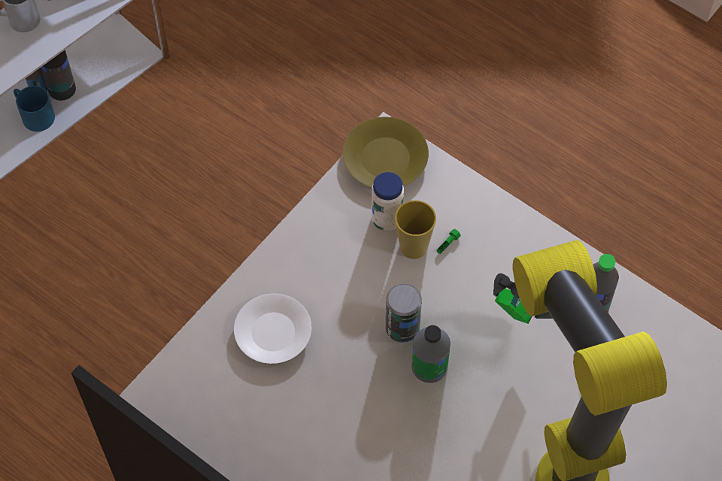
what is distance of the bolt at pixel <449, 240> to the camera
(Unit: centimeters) 297 cm
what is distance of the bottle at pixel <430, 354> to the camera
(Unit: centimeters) 274 cm
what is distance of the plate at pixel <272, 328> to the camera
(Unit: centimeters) 289 cm
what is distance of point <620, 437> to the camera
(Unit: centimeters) 253 cm
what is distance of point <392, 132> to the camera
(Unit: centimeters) 310 cm
